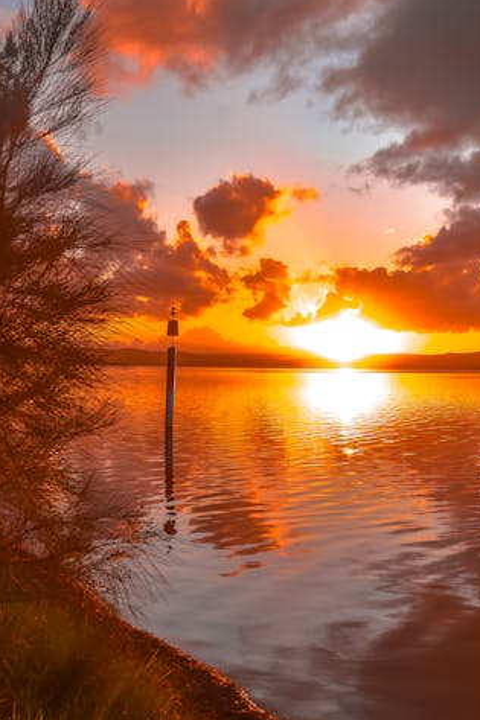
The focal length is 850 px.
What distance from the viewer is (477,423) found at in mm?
51642

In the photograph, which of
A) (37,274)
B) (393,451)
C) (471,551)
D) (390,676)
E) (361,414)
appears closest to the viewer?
(37,274)

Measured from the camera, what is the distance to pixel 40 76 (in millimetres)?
8776

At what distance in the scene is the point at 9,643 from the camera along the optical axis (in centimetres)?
767

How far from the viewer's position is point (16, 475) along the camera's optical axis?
804 centimetres

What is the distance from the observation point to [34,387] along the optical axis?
8236 millimetres

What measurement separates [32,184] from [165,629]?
24.2ft

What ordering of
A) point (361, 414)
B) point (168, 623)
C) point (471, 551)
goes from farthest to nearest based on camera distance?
point (361, 414), point (471, 551), point (168, 623)

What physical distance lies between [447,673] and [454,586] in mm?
4013

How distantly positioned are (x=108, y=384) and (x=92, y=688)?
116 inches

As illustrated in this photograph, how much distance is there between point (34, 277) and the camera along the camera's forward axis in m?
8.32

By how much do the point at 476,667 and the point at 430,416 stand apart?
49.1 m

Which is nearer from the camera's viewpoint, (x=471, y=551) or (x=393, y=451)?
(x=471, y=551)

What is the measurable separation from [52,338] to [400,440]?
33821 millimetres

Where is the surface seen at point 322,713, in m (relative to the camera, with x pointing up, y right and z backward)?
(-4.09, 0.96, -10.04)

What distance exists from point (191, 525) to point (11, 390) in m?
13.0

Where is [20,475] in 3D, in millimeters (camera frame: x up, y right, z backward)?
(-1073, -2040, -8063)

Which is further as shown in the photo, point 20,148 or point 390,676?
point 390,676

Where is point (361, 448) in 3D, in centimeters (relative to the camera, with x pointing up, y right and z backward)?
(-380, 527, -3678)

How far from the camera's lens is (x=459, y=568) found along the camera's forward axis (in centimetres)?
1621

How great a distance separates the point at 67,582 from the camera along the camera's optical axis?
857 cm

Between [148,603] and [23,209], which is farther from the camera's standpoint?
[148,603]

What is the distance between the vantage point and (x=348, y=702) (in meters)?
10.3
